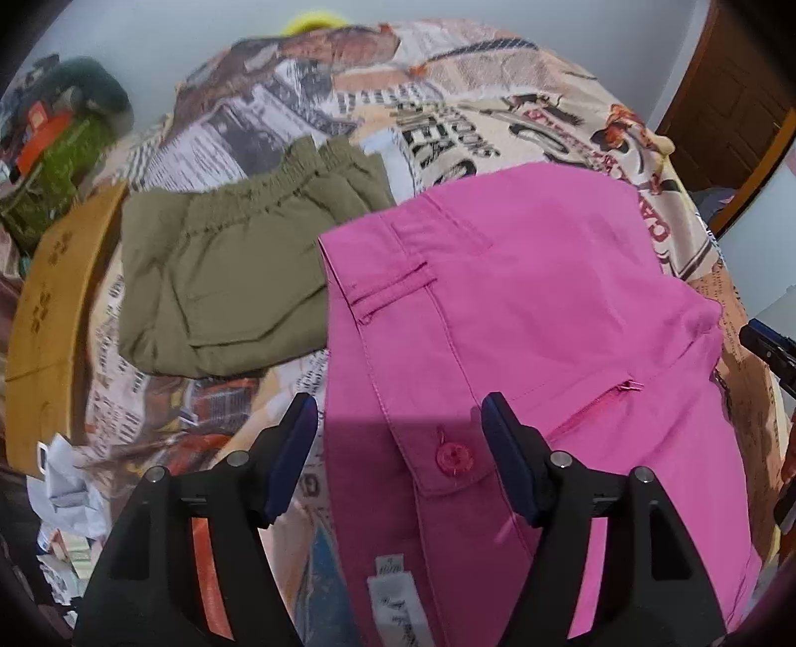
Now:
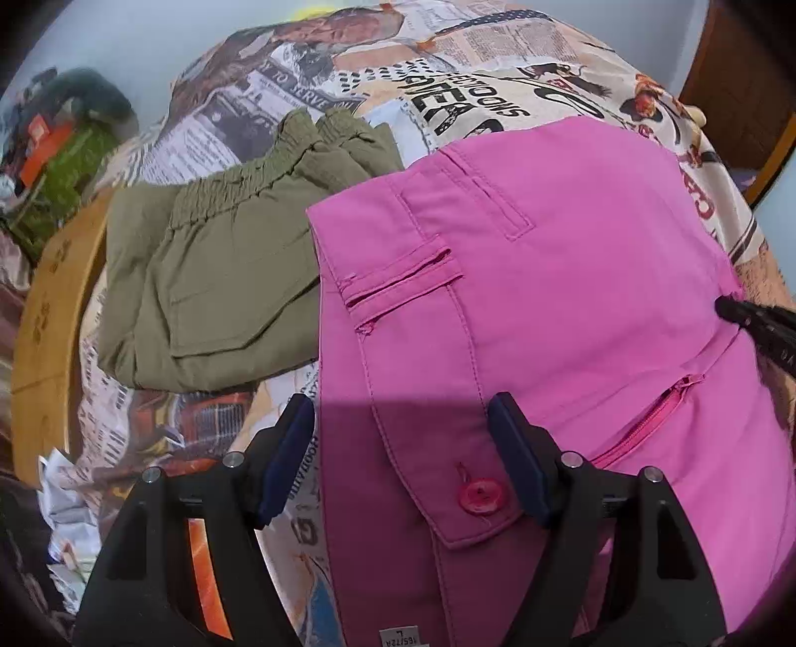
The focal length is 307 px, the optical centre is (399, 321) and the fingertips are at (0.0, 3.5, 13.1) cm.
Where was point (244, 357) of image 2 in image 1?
[258, 347]
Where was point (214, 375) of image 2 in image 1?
[231, 361]
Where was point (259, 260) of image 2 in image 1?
[272, 267]
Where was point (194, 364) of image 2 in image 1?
[212, 352]
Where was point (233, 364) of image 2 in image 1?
[248, 352]
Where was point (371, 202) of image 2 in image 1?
[368, 231]
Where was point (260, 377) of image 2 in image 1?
[271, 363]
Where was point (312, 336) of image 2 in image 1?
[319, 329]
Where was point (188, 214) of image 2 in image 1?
[203, 221]
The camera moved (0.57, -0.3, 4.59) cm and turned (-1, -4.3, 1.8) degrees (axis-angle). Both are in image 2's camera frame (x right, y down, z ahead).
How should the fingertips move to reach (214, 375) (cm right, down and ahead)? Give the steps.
Match in image 1: (231, 361)
Lens distortion: too large to triangulate
Depth by eye: about 15.7 cm
Right of the camera: about -11.1 cm
Down from the camera: about 3.2 cm
Offset = (right, down, depth) - fingertips = (-11.1, 3.2, 15.7) - (0.0, 3.5, 13.1) = (-11.1, -0.3, 2.6) cm
If I closed now, would that point be between the fingertips? no
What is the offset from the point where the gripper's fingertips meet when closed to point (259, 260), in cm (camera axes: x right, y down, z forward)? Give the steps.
Match in image 1: (272, 267)
Lens distortion: small
Without the rotation = (272, 267) rotated by (1, 4.3, -1.8) degrees = (296, 267)
Shift in x = 296 - 259 = 37 px
Pixels from centre = 296 - 399 = -103 px
Depth = (focal length * move right - pixels from centre * move ahead) / shift = (307 * 0.57 - (-103) * 4.59) / 37 = (174.99 - (-472.77)) / 37 = 647.76 / 37 = 17.5 cm
Right of the camera: about -8.8 cm
Down from the camera: about -3.8 cm
Offset = (right, down, depth) - fingertips = (-8.8, -3.8, 17.5) - (0.0, 3.5, 13.1) = (-8.8, -7.3, 4.4) cm
If I closed now, would that point be between the fingertips? no
